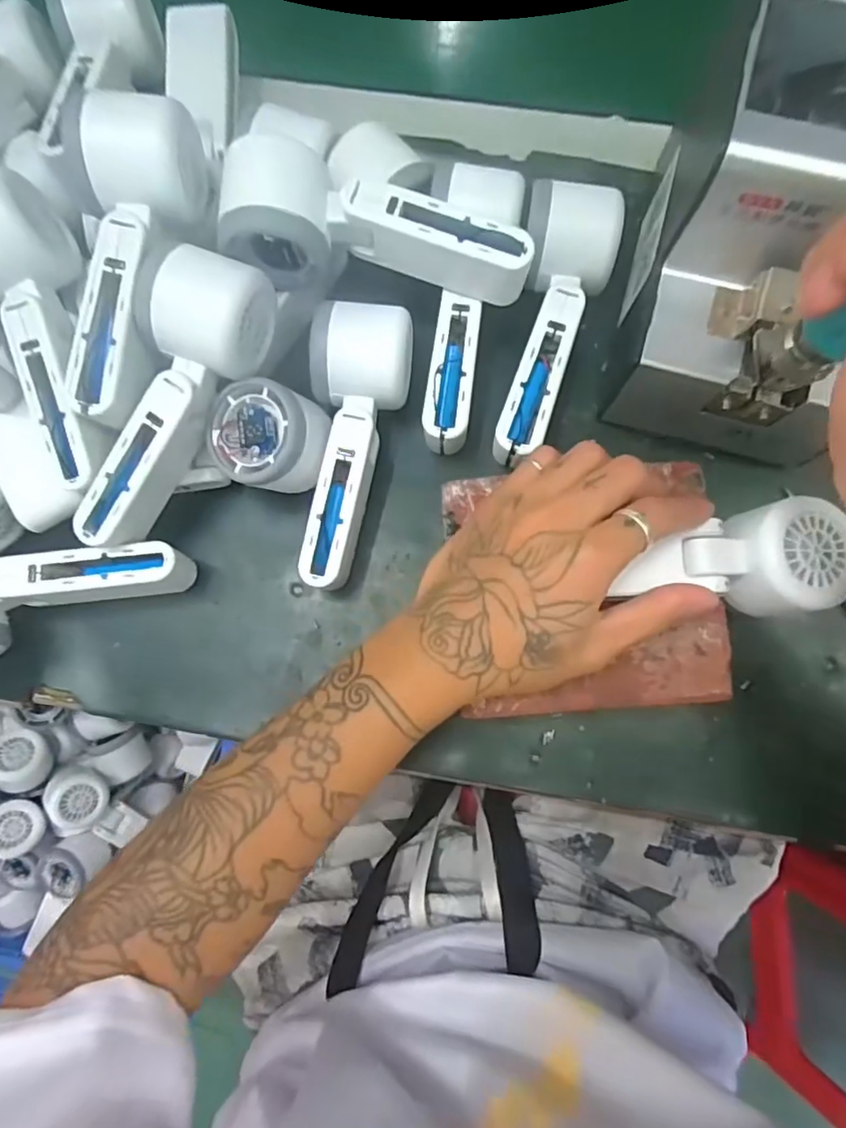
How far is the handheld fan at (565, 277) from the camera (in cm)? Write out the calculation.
Endpoints: (553, 179), (508, 466)
Physical span ≈ 17.2 cm
Span in the image = √((553 - 508)² + (466 - 179)²) = 291 px
Focal length ≈ 590 px
Distance from the camera = focal length × physical span / span in the image = 590 × 17.2 / 291 = 34.9 cm
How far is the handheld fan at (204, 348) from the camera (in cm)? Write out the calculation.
Endpoints: (222, 256), (126, 544)
Physical span ≈ 16.3 cm
Span in the image = √((222 - 126)² + (544 - 256)²) = 304 px
Distance from the camera = focal length × physical span / span in the image = 590 × 16.3 / 304 = 31.6 cm
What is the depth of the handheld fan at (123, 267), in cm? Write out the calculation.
Endpoints: (139, 94), (120, 429)
Physical span ≈ 17.0 cm
Span in the image = √((139 - 120)² + (429 - 94)²) = 336 px
Distance from the camera = focal length × physical span / span in the image = 590 × 17.0 / 336 = 29.9 cm
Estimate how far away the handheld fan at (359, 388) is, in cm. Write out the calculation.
Endpoints: (353, 303), (338, 590)
Physical span ≈ 16.8 cm
Span in the image = √((353 - 338)² + (590 - 303)²) = 287 px
Distance from the camera = focal length × physical span / span in the image = 590 × 16.8 / 287 = 34.5 cm
